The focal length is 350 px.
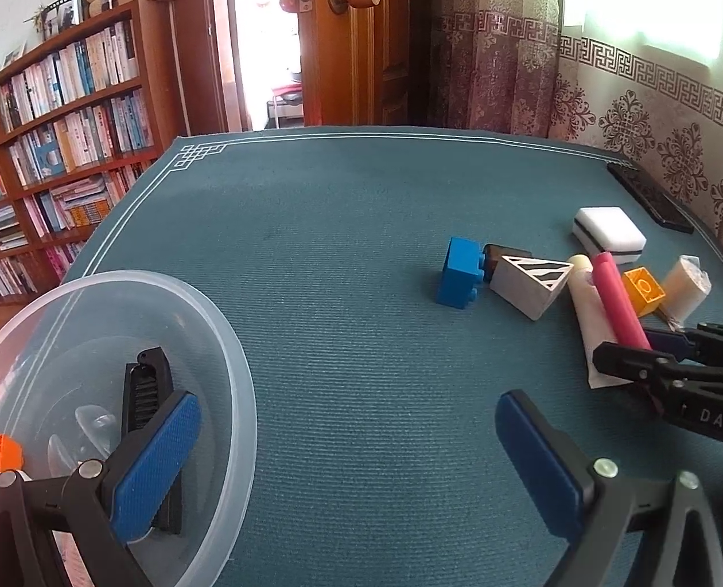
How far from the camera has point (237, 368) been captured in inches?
5.73

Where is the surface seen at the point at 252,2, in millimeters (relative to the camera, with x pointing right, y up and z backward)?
(-1011, 2806, -2401)

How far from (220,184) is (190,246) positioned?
0.110 meters

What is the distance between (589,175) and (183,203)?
1.638ft

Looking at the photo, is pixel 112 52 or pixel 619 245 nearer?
pixel 619 245

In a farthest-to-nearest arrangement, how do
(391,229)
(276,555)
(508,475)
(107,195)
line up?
(107,195)
(391,229)
(508,475)
(276,555)

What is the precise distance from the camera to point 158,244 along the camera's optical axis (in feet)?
0.878

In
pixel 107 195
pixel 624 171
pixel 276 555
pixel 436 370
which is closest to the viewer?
pixel 276 555

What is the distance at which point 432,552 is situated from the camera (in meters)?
0.119

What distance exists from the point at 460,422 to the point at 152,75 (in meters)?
1.139

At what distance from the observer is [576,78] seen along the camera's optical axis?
1.447ft

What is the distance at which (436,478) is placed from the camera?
0.472ft

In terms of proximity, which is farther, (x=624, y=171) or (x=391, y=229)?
(x=624, y=171)

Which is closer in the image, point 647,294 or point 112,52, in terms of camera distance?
point 647,294

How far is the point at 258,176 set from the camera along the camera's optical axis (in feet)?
1.149

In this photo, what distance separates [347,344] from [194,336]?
0.280 ft

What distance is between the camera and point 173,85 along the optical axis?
35.31 inches

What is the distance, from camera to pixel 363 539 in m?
0.124

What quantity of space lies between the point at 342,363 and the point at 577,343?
0.151 metres

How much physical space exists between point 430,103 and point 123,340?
97.5 centimetres

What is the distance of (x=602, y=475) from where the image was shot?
2.32 inches

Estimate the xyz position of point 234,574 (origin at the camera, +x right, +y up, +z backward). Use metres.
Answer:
(-0.053, -0.120, -0.107)

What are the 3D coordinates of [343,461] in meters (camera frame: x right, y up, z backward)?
(-0.008, -0.078, -0.150)
